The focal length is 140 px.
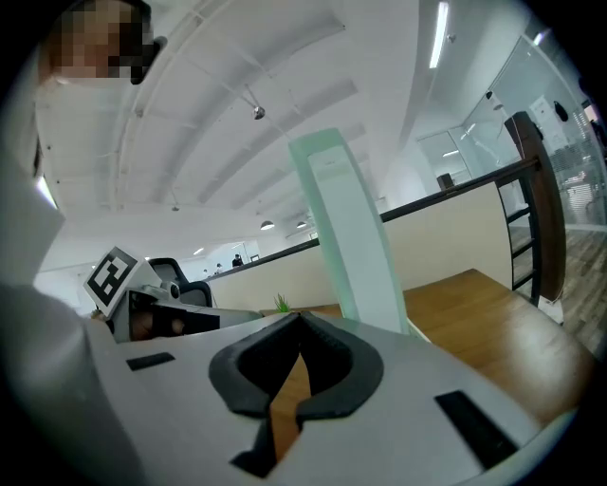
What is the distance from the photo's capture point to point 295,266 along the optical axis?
64.1 cm

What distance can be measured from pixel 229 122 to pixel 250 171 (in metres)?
1.638

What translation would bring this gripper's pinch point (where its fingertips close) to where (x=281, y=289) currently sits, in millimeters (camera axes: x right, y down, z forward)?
(-97, 191, 578)

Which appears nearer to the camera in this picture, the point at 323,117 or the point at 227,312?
the point at 227,312

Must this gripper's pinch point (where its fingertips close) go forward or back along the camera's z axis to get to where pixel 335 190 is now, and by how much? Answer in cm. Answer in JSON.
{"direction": "back", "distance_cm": 1.9}

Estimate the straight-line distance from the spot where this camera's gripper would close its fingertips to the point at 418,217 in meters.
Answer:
0.538

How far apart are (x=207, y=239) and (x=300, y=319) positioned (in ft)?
20.493

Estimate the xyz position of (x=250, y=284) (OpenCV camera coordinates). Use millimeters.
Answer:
(-296, 252, 784)

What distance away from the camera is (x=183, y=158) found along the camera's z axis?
2.199 meters

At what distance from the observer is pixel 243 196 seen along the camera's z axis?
15.255 ft

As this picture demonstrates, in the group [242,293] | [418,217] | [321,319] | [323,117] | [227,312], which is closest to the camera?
[321,319]

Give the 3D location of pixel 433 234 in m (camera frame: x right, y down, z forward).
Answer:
(0.460, -0.021, 0.396)

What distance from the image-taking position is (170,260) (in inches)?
20.62

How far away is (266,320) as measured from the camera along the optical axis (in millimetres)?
85

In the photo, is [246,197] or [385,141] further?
[246,197]

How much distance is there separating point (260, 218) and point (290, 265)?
5.652 m

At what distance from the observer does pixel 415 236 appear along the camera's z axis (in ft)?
1.401

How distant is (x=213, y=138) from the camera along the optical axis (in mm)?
2176

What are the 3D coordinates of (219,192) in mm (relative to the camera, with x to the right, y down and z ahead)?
(-2551, -1503, 3950)

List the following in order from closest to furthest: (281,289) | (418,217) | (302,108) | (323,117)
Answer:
(418,217) → (281,289) → (302,108) → (323,117)

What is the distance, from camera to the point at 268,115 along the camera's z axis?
2.234 meters

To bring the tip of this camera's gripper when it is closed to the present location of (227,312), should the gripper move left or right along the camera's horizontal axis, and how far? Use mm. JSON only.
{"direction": "left", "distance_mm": 58}

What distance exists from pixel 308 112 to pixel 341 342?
140.99 inches

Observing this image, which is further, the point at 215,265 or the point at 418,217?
the point at 215,265

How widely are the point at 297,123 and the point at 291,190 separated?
8.729ft

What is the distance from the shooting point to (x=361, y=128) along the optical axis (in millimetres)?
3003

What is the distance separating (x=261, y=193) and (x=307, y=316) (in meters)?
5.211
